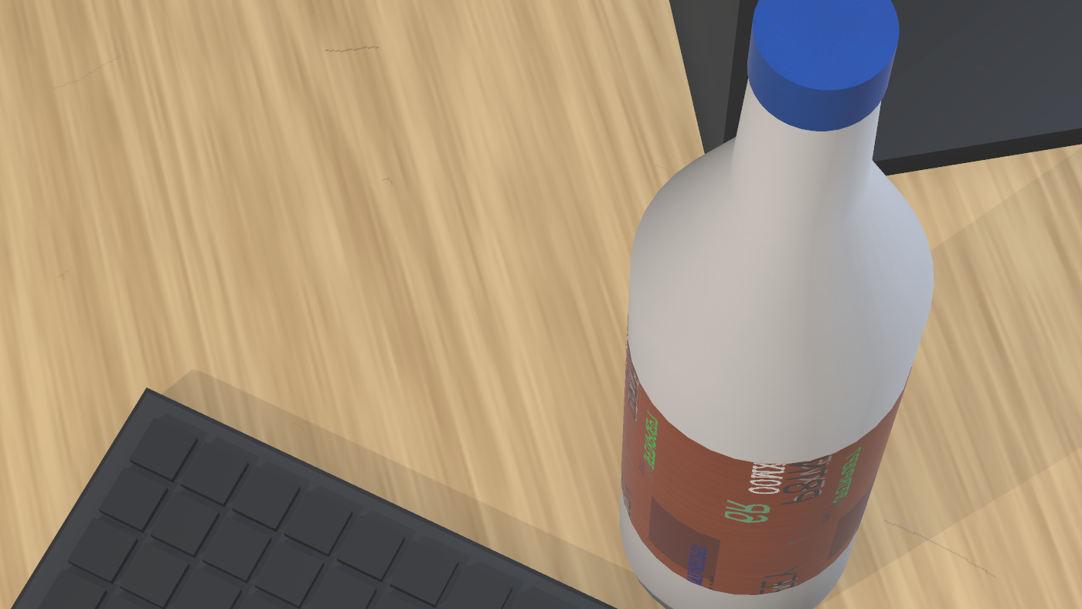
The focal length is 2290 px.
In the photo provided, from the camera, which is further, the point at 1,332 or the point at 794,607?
the point at 1,332

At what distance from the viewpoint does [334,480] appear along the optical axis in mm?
735

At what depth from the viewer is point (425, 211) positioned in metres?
0.79

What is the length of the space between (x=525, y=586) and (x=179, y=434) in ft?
0.40

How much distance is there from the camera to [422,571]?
71.9 cm

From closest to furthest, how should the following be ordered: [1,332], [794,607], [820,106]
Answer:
[820,106], [794,607], [1,332]

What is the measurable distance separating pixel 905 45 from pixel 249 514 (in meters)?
0.28

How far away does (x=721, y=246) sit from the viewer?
534mm

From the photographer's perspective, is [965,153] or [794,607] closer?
[794,607]

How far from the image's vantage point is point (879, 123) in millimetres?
789

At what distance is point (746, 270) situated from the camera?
531 mm

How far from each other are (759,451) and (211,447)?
22.4 centimetres

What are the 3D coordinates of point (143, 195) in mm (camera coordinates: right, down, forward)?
(-138, -38, 796)

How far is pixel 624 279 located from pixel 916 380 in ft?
0.34

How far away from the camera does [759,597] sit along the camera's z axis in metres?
0.69

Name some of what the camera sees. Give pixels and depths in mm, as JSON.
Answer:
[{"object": "bottle", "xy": [772, 326], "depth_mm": 539}]

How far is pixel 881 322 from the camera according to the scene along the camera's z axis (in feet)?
1.80

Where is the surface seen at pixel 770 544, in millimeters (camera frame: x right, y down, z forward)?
(65, 68, 648)
